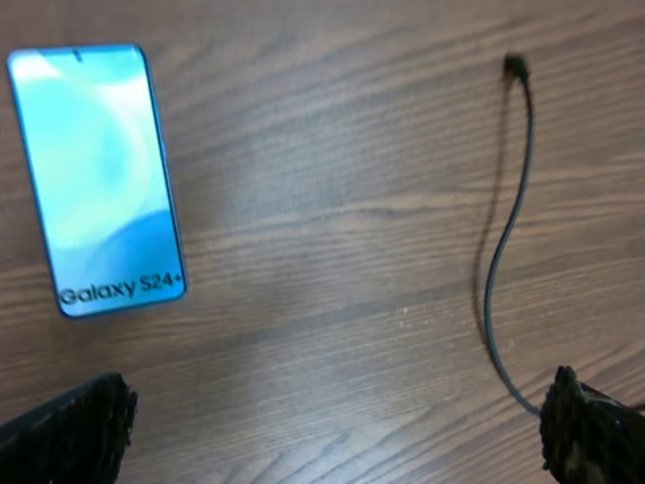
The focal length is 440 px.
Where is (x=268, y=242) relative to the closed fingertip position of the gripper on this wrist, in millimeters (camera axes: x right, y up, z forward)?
(-40, 33, 204)

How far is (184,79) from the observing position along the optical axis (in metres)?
0.283

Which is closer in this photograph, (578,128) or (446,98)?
(446,98)

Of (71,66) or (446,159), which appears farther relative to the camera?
(446,159)

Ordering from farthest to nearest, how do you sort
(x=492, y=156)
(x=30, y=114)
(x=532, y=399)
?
(x=532, y=399) → (x=492, y=156) → (x=30, y=114)

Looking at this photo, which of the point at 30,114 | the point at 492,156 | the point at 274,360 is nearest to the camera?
the point at 30,114

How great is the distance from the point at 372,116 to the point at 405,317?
0.149 m

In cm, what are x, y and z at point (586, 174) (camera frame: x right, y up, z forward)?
(21.9, 5.6, 34.9)

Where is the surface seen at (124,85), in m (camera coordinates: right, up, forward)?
(-0.118, 0.094, 0.266)

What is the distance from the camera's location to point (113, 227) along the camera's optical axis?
0.270 meters

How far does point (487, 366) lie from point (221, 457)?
210 millimetres

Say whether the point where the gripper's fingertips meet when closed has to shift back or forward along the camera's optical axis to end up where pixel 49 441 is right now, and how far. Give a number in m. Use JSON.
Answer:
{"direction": "back", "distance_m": 0.023}

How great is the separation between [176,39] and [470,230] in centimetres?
24.4

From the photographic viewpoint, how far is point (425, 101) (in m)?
0.317

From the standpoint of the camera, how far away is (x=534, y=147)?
33.8cm

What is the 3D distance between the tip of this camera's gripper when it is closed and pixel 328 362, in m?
0.224

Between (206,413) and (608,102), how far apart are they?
0.396 metres

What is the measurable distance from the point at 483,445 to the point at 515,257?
0.154 metres

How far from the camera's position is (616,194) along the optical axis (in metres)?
0.357

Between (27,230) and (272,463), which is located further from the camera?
(272,463)

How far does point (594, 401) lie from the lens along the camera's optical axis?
0.079 m

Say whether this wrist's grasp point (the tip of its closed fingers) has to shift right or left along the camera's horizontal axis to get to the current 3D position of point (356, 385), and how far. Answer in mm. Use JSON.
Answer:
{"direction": "right", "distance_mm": 22}

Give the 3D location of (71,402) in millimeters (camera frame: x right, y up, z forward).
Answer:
(-44, -28, 79)

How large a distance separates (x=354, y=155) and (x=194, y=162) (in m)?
0.108

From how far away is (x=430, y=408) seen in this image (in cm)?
33.3

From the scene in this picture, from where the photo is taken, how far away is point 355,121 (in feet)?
1.007

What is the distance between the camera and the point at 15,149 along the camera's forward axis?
0.266 metres
